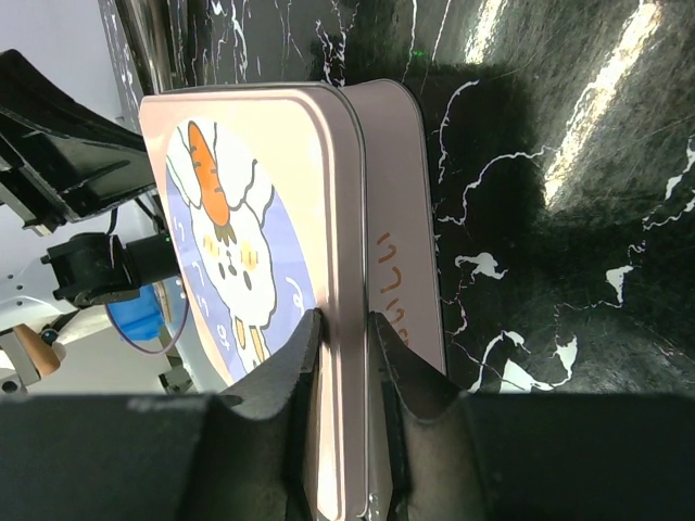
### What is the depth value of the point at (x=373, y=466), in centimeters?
17.4 cm

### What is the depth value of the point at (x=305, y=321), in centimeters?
13.0 cm

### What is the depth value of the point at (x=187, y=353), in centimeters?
90.4 cm

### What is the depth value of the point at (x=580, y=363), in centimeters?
14.0 cm

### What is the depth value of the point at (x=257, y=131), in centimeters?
14.5 cm

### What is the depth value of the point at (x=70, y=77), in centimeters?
65.0 cm

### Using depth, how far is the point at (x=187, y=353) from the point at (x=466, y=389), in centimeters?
82.9 cm

